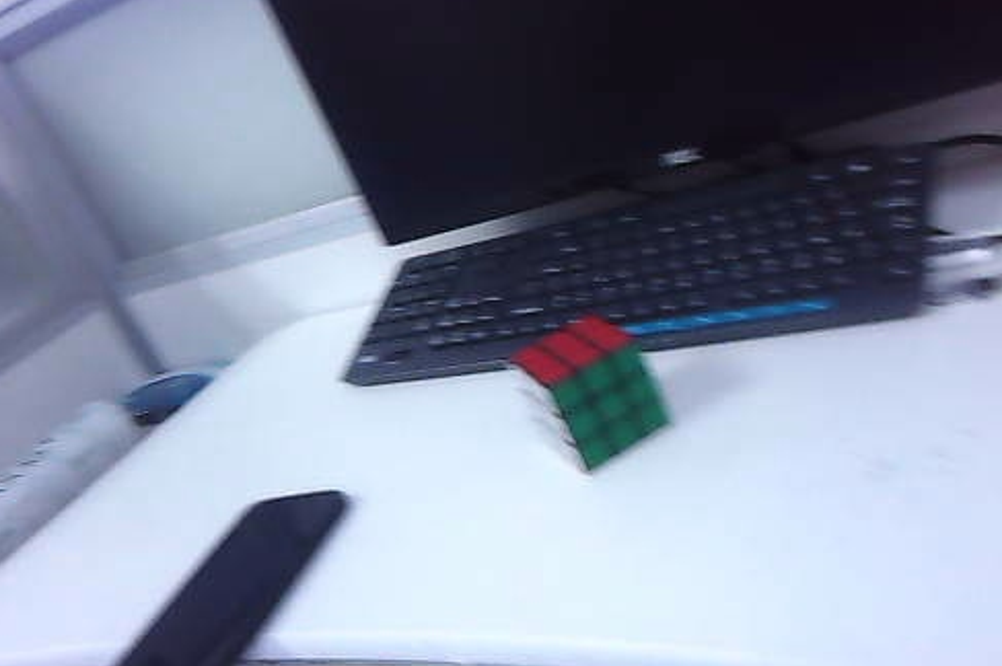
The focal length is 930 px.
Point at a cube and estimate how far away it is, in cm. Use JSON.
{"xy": [591, 391], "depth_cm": 49.1}
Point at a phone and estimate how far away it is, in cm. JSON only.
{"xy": [227, 595], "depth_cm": 52.2}
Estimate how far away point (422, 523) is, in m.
0.53
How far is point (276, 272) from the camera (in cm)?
94.7
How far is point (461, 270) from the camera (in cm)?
74.7
